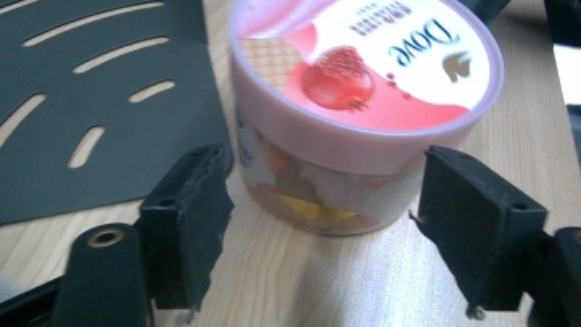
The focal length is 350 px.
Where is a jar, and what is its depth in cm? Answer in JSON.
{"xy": [367, 65], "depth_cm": 11.3}
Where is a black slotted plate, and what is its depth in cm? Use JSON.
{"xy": [31, 187], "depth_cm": 15.0}
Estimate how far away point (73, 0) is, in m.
0.231
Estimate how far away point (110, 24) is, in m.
0.220
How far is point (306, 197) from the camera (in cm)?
12.9
